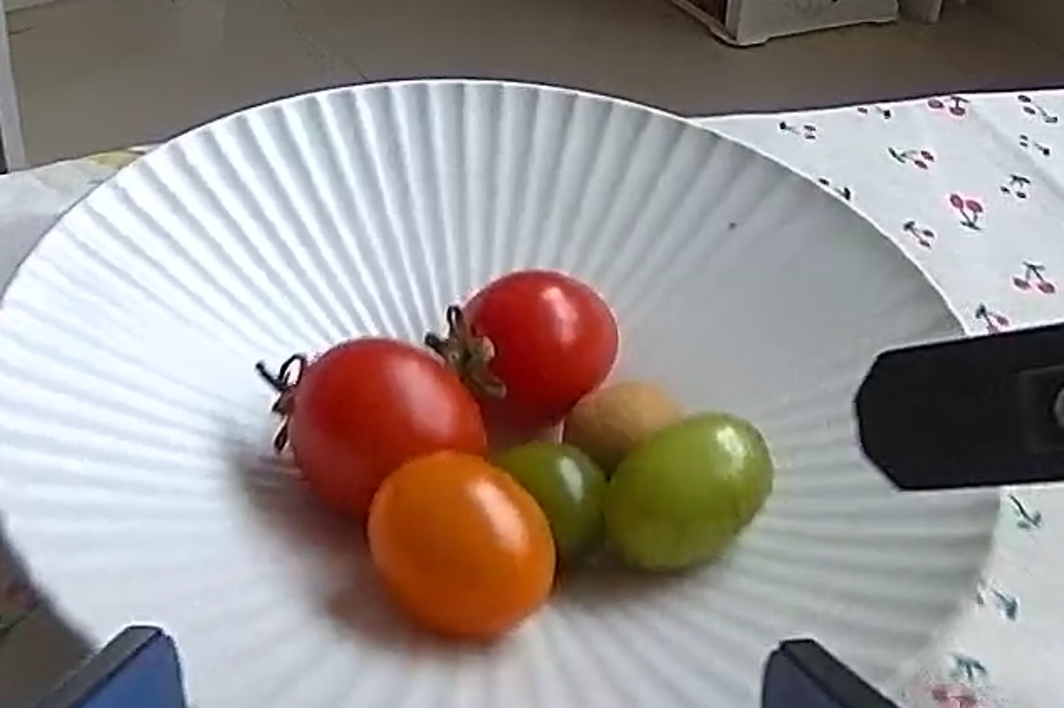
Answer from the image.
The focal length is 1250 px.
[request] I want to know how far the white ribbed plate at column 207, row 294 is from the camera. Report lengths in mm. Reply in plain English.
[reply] From the lens, the white ribbed plate at column 207, row 294 is about 285 mm away.
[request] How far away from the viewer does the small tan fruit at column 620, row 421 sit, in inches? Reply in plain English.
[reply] The small tan fruit at column 620, row 421 sits 10.2 in from the camera.
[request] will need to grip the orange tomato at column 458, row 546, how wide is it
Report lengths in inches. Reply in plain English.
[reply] The orange tomato at column 458, row 546 has a width of 1.2 in.
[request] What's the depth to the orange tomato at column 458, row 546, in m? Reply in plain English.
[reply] The distance from the camera to the orange tomato at column 458, row 546 is 0.218 m.
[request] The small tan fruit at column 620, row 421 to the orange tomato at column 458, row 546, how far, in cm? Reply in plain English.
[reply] The small tan fruit at column 620, row 421 and the orange tomato at column 458, row 546 sit about 5.6 cm from each other.
